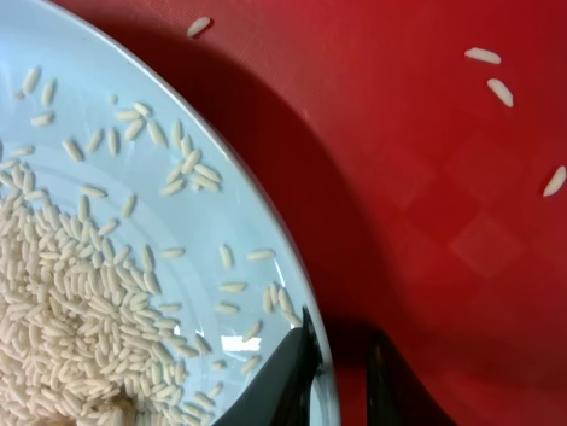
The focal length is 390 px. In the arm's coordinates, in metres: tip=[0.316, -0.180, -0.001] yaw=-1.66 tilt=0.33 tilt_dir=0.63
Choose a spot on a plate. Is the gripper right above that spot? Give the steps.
Plate: pixel (17, 34)
Spot straight below the gripper: (344, 329)
Error right in the picture ≈ -0.084 m
Error up in the picture ≈ 0.075 m
Picture right, in the arm's axes = (cos(yaw), sin(yaw)) = (cos(-1.66), sin(-1.66)) = (-0.089, -0.996)
Picture up, in the arm's axes = (-sin(yaw), cos(yaw)) = (0.996, -0.089)
Move = error right × picture right + error up × picture up = -0.084 × (-0.089, -0.996) + 0.075 × (0.996, -0.089) = (0.082, 0.077) m
Goal = tip + move = (0.316, -0.180) + (0.082, 0.077) = (0.398, -0.103) m
Distance to move = √(0.082² + 0.077²) = 0.112 m
Lined up (within 0.02 m)? 0.112 ≥ 0.02, so no
